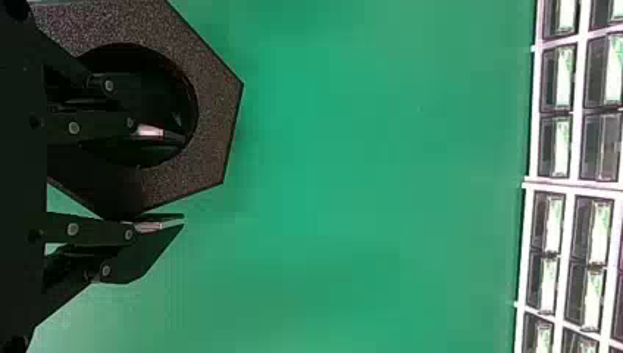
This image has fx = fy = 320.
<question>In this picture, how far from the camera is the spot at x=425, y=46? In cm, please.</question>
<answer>Around 32 centimetres.</answer>
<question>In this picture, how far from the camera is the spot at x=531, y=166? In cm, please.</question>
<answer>Around 40 centimetres.</answer>
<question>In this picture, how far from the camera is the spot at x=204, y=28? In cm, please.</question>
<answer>Around 26 centimetres.</answer>
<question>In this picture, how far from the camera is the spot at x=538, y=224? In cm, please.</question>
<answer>Around 40 centimetres.</answer>
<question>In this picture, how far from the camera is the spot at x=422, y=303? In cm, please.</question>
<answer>Around 36 centimetres.</answer>
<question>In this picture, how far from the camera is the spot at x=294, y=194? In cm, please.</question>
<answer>Around 30 centimetres.</answer>
